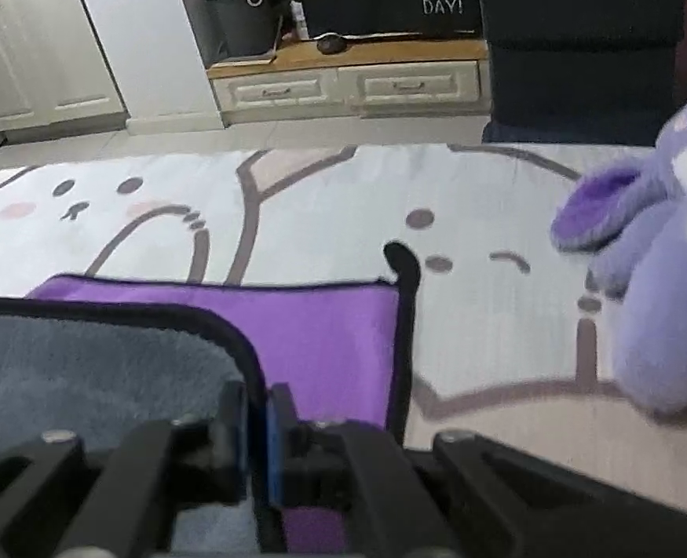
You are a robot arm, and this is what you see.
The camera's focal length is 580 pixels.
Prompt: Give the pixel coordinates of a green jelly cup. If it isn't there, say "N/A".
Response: N/A

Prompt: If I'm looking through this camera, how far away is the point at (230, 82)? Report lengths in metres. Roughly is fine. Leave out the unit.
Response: 2.1

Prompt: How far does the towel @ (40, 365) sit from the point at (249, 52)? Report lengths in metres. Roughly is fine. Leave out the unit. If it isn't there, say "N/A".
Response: 2.1

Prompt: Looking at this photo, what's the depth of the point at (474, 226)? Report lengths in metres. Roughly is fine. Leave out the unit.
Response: 0.4

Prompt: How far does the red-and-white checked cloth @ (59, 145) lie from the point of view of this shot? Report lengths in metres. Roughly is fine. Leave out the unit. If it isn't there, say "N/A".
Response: N/A

